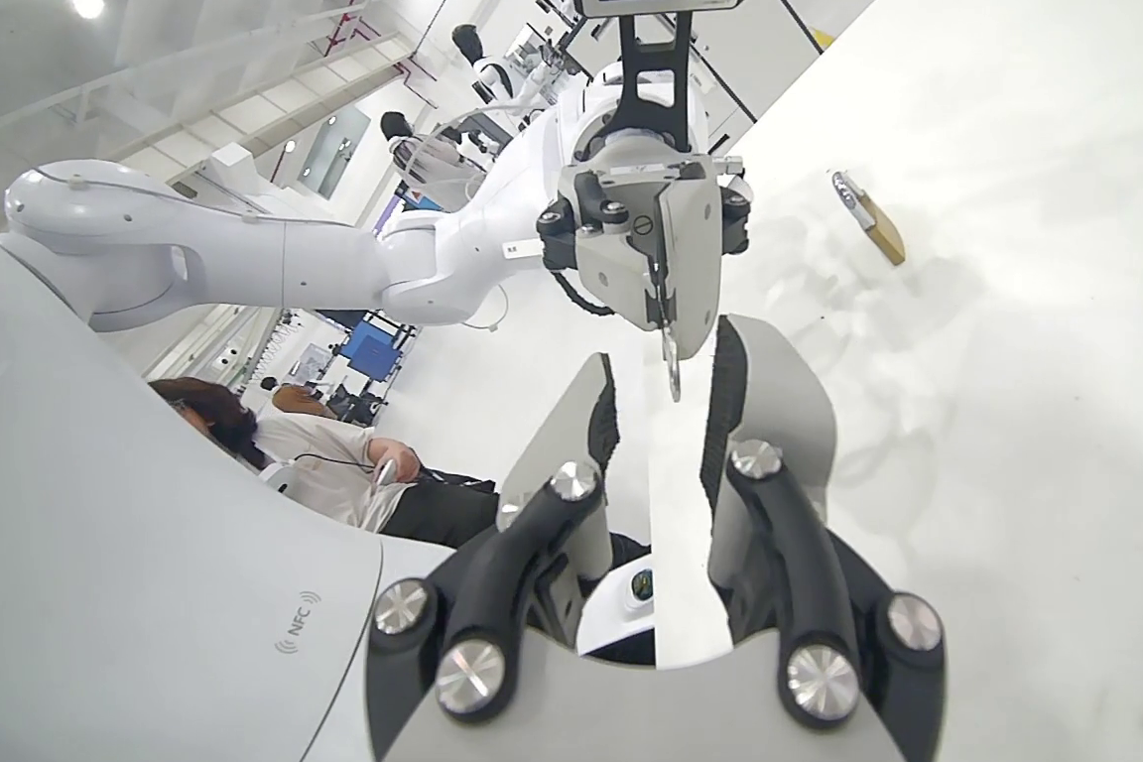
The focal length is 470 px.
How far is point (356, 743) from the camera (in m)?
0.284
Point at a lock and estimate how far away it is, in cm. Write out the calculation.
Location: (872, 220)
Edge pixels: (836, 172), (903, 261)
Size in pixels = √((903 - 836)² + (261 - 172)²) = 111 px
Actual size ≈ 6.9 cm
Distance from the camera = focal length × actual size / size in pixels = 470 × 6.9 / 111 = 29.2 cm
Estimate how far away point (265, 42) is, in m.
4.460
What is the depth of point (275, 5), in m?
4.300
